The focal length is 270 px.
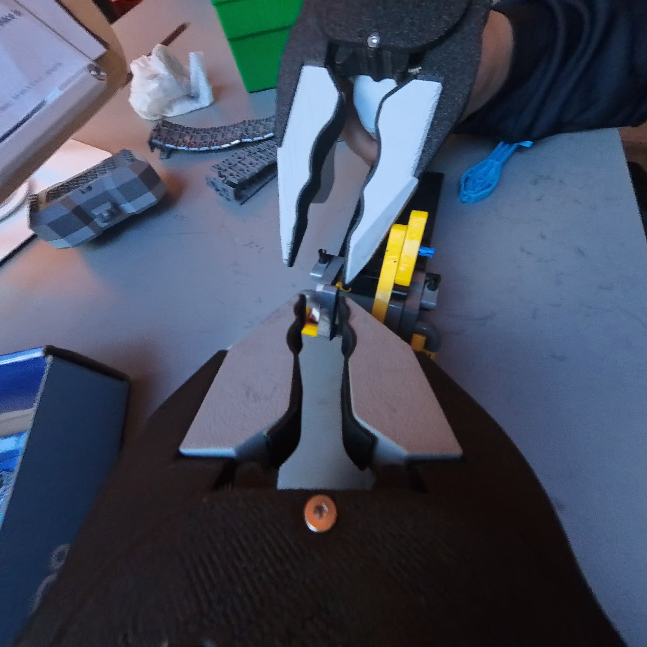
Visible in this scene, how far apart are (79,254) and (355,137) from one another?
0.837 ft

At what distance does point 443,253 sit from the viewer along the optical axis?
202 millimetres

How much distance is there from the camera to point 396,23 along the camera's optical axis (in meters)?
0.12

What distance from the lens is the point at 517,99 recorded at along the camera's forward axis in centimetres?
20.6

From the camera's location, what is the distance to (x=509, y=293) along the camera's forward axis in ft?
0.60

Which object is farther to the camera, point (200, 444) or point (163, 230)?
point (163, 230)

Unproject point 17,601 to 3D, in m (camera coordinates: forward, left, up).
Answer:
(0.099, 0.112, -0.102)

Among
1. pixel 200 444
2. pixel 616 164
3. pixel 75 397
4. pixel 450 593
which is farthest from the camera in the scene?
pixel 616 164

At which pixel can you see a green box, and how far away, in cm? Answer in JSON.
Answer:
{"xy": [259, 41], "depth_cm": 29.4}

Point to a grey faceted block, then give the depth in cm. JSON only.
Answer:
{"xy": [98, 206], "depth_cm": 22.1}

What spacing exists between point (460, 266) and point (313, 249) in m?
0.11

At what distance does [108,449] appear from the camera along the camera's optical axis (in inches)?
6.00

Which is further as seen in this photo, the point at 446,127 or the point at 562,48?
the point at 562,48

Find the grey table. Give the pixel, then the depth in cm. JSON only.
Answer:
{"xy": [525, 315], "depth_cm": 17.4}

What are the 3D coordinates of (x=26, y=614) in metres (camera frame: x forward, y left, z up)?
(0.101, 0.111, -0.109)

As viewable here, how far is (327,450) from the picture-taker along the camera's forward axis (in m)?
0.15

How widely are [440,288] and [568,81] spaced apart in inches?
7.21

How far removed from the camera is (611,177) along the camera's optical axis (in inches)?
8.48

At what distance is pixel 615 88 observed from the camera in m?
0.20

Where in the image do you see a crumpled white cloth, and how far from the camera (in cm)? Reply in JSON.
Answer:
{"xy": [164, 84], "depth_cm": 30.9}

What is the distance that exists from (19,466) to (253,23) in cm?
40.7
